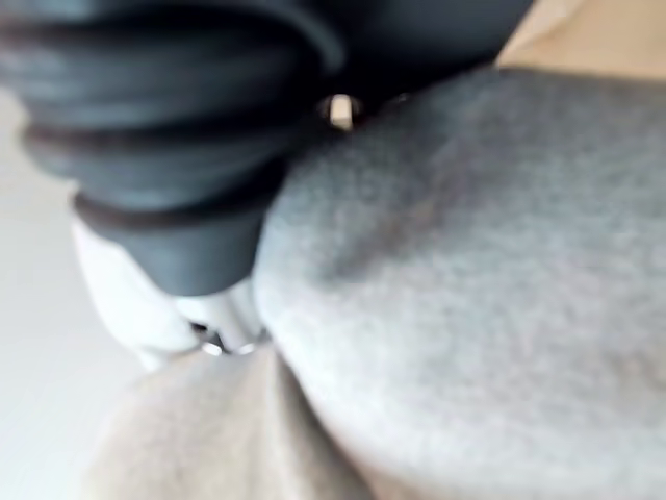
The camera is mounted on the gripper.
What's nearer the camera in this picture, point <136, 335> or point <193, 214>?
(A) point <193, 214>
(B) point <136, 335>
A
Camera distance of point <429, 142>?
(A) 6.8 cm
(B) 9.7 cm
A
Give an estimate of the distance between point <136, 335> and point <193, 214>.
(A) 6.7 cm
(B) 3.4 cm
A
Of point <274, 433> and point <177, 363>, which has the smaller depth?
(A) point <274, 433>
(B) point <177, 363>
A
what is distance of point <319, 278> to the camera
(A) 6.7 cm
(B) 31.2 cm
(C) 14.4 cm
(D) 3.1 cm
A
